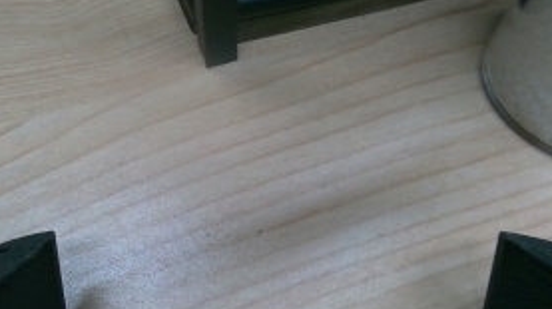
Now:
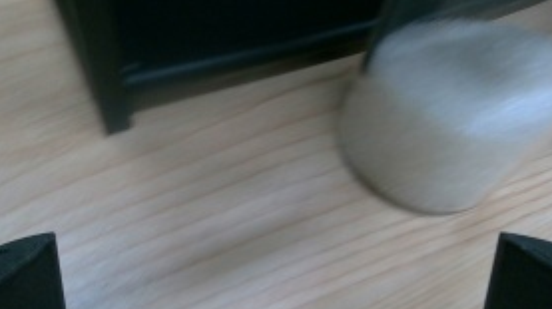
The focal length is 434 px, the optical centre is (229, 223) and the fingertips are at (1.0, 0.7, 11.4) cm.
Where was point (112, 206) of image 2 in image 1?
[215, 145]
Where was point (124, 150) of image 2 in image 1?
[228, 84]
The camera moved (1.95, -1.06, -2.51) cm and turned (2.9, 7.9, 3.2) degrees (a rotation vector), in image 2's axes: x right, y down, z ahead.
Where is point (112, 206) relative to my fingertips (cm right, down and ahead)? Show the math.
Match in image 1: (215, 145)
Lens distortion: small
With the camera's turn undone = (215, 145) rotated by (-2.9, -7.9, -3.2) degrees = (151, 169)
Disparity in x = 151 - 112 = 39 px
Pixels from centre = 151 - 229 = -78 px
Depth = (focal length × move right - pixels from centre × move ahead) / disparity = (434 × 1.95 - (-78) × (-2.51)) / 39 = (846.3 - 195.78) / 39 = 650.52 / 39 = 16.7 cm
Right of the camera = (x - centre x) × depth / focal length = (112 - 229) × 16.7 / 434 = -4.5 cm
Down from the camera = (y - centre y) × depth / focal length = (206 - 223) × 16.7 / 434 = -0.7 cm
From the fingertips = (right, down, depth) - fingertips = (-4.5, -0.7, 16.7) - (1.0, 0.7, 11.4) = (-5.5, -1.4, 5.3) cm
Between the fingers? no
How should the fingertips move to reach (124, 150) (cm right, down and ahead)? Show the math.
Match in image 1: (228, 84)
Lens distortion: small
With the camera's turn undone = (228, 84) rotated by (-2.9, -7.9, -3.2) degrees = (161, 108)
Disparity in y = 108 - 150 = -42 px
Pixels from centre = 108 - 223 = -115 px
Depth = (focal length × move down - pixels from centre × move ahead) / disparity = (434 × (-1.06) - (-115) × (-2.51)) / (-42) = (-460.04 - 288.65) / (-42) = -748.69 / (-42) = 17.8 cm
Right of the camera = (x - centre x) × depth / focal length = (124 - 229) × 17.8 / 434 = -4.3 cm
Down from the camera = (y - centre y) × depth / focal length = (150 - 223) × 17.8 / 434 = -3.0 cm
From the fingertips = (right, down, depth) - fingertips = (-4.3, -3.0, 17.8) - (1.0, 0.7, 11.4) = (-5.3, -3.7, 6.4) cm
Between the fingers? no
